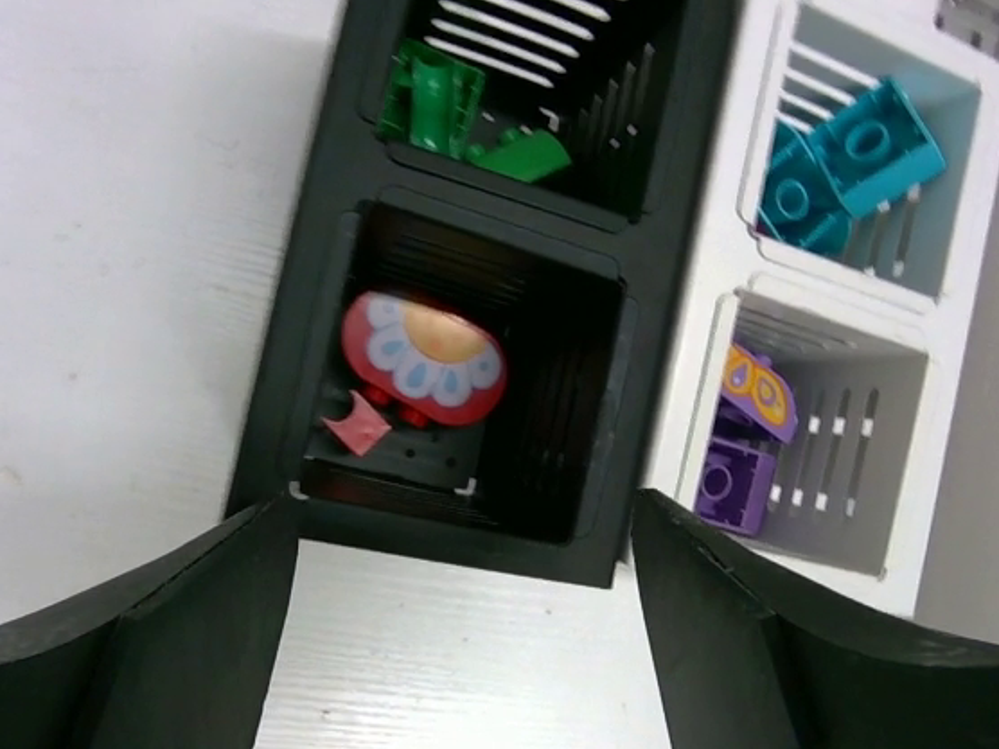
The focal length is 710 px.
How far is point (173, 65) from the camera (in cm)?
28.3
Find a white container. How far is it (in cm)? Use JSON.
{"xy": [866, 343], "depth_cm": 23.4}
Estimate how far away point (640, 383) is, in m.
0.201
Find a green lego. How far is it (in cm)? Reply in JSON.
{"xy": [534, 155], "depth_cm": 25.7}
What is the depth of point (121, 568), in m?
0.283
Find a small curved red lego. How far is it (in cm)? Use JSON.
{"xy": [419, 356], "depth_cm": 25.7}
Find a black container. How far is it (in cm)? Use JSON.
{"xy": [563, 263], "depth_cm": 19.2}
